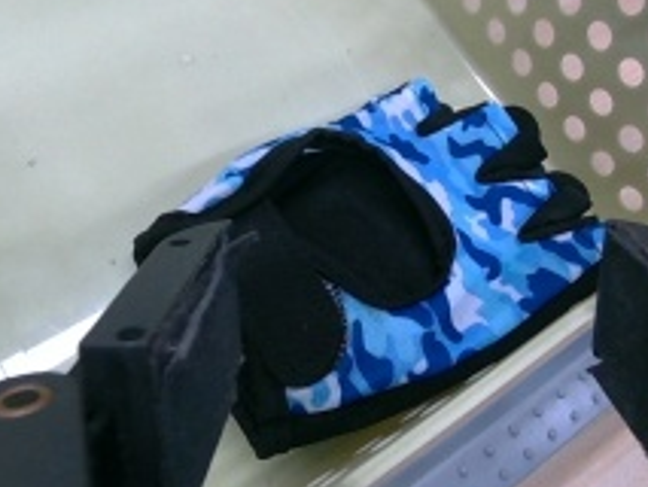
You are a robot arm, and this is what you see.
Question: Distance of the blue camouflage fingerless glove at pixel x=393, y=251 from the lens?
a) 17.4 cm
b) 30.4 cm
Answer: a

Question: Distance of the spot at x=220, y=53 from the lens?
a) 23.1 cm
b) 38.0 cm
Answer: a

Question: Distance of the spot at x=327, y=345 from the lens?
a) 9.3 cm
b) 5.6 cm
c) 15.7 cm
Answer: c

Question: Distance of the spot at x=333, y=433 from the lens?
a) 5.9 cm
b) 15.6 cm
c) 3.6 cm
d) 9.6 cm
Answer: b

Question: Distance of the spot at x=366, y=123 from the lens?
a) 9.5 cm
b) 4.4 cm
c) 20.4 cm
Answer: c

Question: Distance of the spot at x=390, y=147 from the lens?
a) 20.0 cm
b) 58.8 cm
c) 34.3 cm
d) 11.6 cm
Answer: a

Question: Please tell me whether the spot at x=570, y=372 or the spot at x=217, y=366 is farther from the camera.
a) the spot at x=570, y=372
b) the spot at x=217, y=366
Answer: a

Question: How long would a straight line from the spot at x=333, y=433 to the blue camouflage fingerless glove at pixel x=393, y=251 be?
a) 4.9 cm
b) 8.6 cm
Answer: a

